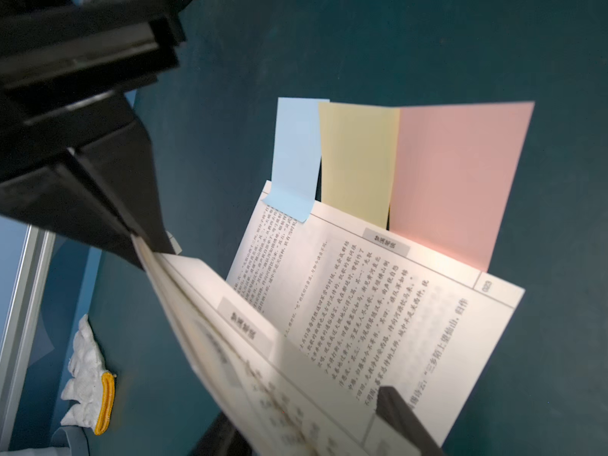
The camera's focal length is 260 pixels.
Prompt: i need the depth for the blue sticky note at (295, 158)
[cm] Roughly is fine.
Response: Approximately 21 cm.

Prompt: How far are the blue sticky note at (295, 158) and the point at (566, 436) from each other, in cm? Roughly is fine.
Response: approx 20 cm

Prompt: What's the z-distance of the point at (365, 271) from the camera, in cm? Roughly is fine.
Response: Estimated at 15 cm.

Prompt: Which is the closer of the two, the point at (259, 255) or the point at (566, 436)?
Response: It's the point at (566, 436).

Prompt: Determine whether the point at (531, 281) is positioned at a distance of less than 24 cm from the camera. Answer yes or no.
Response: yes

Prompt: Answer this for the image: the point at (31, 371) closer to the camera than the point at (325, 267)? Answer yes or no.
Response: no

